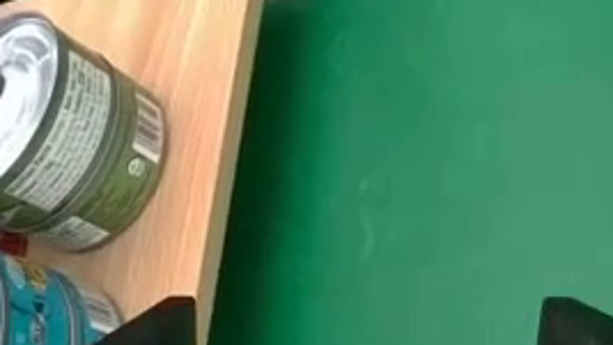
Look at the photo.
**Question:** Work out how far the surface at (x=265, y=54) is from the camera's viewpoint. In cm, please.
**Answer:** 37.9 cm from the camera.

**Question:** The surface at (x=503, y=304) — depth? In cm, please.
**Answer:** Roughly 26.7 cm from the viewpoint.

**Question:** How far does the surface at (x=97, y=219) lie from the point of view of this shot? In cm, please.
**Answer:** Estimated at 30.3 cm.

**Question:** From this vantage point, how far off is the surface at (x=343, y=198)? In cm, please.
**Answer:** The surface at (x=343, y=198) sits about 32.0 cm away.

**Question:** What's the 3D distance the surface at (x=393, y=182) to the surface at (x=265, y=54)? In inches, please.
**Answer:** Around 4.3 in, point to point.

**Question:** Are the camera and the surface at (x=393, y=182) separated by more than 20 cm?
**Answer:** yes

